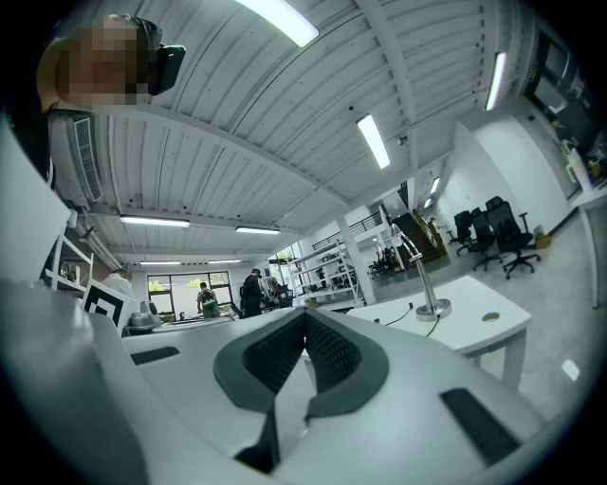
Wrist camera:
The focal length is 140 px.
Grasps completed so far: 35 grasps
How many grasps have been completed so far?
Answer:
So far, 35 grasps have been completed.
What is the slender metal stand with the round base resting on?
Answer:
A white table
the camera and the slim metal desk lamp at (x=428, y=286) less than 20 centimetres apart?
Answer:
No.
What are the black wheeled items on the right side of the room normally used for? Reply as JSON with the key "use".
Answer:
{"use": "sitting"}
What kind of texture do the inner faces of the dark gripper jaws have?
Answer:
A bumpy, grid-like texture
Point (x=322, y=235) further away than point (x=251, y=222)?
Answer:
Yes.
